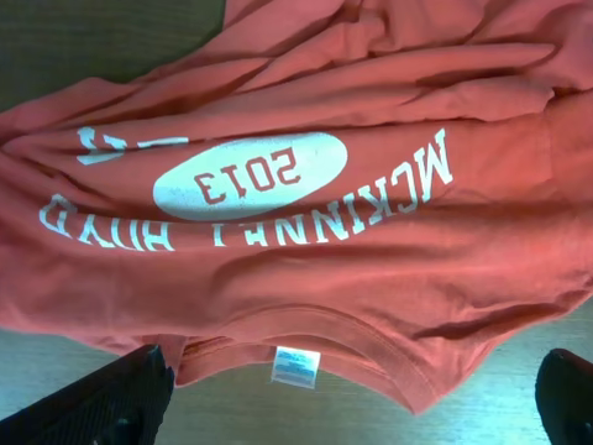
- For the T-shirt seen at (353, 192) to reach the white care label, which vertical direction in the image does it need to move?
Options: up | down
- down
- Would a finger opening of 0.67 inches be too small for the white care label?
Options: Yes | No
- Yes
